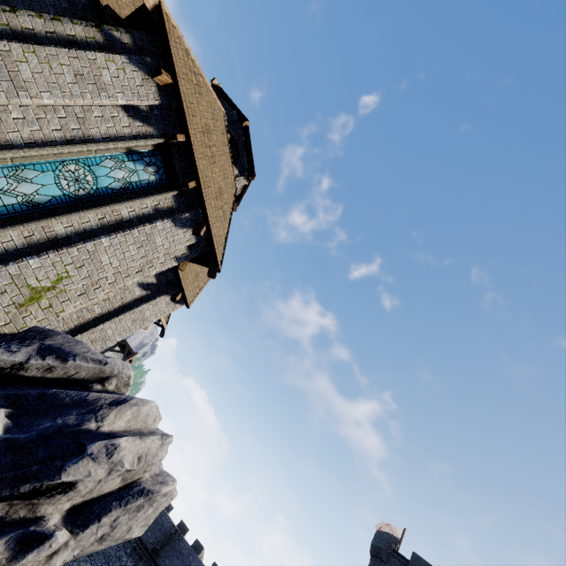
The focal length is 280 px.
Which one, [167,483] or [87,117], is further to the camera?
[167,483]

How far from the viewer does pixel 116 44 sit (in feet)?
21.7

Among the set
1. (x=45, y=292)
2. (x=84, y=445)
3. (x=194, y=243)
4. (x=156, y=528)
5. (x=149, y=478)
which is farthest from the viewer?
(x=156, y=528)

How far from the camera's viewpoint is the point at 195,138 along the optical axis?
8.25 m

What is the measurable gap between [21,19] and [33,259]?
4.59 m

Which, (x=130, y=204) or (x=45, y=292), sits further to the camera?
(x=130, y=204)

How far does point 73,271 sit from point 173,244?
265 centimetres

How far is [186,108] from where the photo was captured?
25.6ft

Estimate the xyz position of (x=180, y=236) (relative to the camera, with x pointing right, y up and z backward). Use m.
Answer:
(-3.15, 1.43, -8.73)

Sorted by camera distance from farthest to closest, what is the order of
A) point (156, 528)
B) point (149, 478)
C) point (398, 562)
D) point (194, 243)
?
point (156, 528), point (398, 562), point (194, 243), point (149, 478)

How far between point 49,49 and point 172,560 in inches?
1422

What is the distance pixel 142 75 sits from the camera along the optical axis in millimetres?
6984

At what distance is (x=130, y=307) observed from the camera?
11.2 m

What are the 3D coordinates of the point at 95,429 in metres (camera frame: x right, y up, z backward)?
(-4.17, -3.25, -6.28)

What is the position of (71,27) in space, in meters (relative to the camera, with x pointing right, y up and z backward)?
(-4.45, 5.36, -5.95)

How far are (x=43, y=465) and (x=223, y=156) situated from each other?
33.0ft

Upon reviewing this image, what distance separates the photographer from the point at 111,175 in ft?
23.9

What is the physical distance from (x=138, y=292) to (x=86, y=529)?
7.43 metres

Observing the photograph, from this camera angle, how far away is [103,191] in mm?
7230

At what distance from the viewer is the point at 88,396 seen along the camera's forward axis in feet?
22.0

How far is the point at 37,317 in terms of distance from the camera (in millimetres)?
6594

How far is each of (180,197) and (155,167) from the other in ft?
3.41

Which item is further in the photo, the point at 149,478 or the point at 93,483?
the point at 149,478
